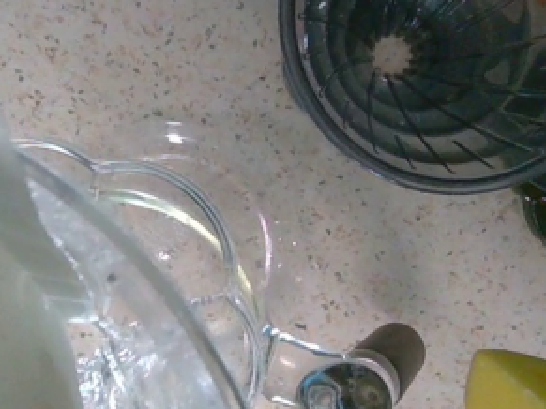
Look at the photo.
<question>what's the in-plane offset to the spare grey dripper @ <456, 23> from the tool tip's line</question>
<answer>right 77 mm, up 35 mm</answer>
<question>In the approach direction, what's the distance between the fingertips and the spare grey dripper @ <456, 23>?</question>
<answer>around 146 mm</answer>
